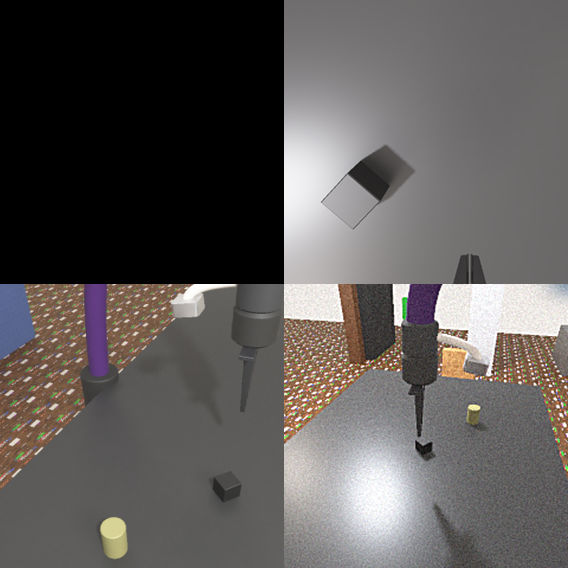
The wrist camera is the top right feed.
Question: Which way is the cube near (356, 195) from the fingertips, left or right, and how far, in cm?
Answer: left 8.3

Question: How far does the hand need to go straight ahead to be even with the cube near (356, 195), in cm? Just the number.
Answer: 7.6

